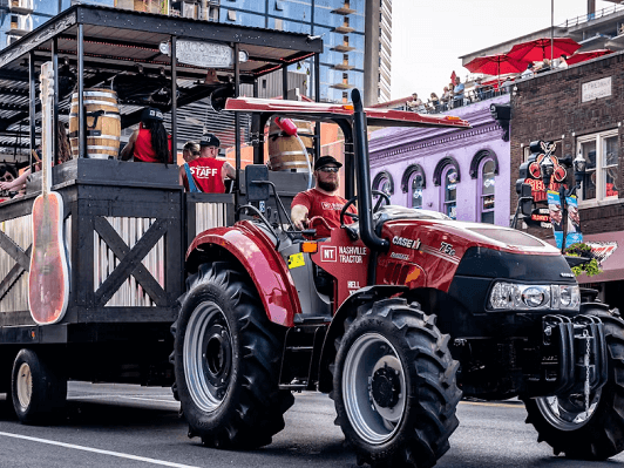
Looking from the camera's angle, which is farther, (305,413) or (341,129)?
(305,413)

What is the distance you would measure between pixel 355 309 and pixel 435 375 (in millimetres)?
961

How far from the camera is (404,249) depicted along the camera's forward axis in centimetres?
770

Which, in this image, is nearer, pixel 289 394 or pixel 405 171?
pixel 289 394

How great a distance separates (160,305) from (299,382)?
2.85 meters

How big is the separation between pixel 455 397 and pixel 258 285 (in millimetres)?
2183

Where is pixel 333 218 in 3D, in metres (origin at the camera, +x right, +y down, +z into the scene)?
(0.17, -0.12, 8.73)

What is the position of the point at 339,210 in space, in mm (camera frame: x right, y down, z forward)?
(214, -182, 8814)

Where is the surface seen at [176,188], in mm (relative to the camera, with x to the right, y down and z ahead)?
(-1284, -434, 10689)

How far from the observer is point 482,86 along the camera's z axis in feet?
112

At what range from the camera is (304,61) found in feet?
42.4

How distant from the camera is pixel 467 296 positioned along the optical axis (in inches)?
283

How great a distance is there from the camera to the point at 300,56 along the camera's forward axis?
1255cm

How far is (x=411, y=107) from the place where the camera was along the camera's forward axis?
37642mm

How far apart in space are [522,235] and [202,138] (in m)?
4.51

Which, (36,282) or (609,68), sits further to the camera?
(609,68)

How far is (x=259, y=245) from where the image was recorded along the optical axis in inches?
340

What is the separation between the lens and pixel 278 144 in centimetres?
1177

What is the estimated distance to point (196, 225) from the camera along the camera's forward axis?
10721mm

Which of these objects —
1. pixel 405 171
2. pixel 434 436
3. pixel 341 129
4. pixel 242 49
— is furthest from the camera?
pixel 405 171

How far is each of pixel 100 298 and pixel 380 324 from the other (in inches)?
163

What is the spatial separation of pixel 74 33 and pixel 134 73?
168 centimetres

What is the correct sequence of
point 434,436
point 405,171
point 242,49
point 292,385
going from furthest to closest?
point 405,171
point 242,49
point 292,385
point 434,436
